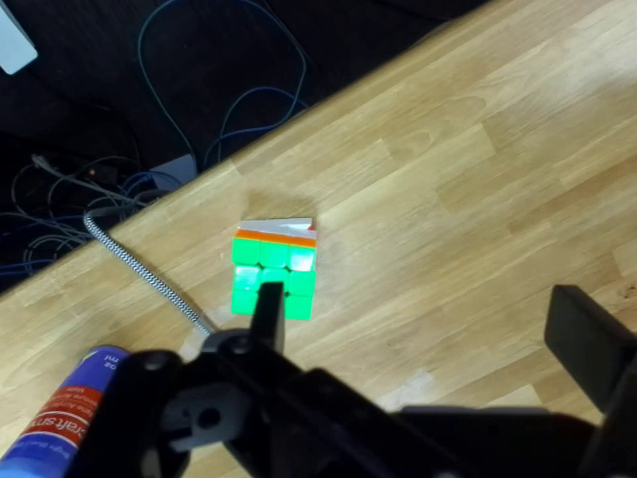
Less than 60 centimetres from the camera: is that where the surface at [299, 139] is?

yes

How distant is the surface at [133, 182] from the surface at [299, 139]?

approx. 851 millimetres

